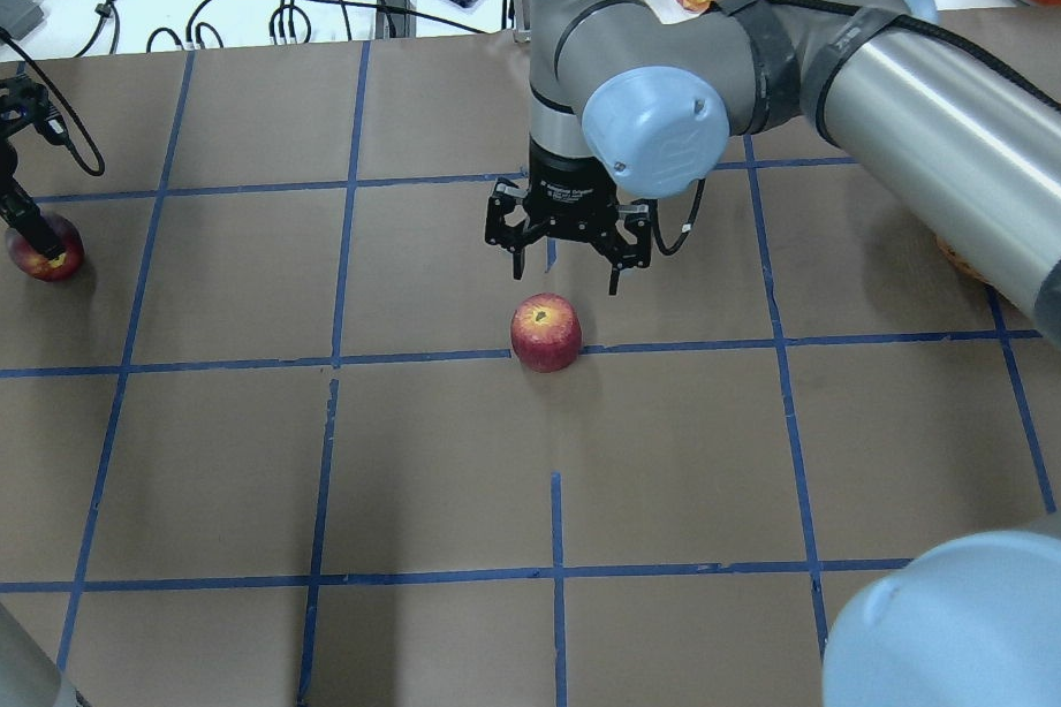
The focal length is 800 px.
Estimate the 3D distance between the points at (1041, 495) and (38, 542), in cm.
101.6
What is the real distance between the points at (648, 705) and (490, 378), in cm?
36.0
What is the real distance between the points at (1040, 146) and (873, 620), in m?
0.243
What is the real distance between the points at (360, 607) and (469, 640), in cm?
11.1
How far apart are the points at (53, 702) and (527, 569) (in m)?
0.439
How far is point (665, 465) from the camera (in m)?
0.827
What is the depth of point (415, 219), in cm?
96.8
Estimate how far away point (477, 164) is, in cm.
99.3
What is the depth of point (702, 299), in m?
0.901
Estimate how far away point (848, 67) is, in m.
0.445
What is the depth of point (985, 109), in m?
0.381
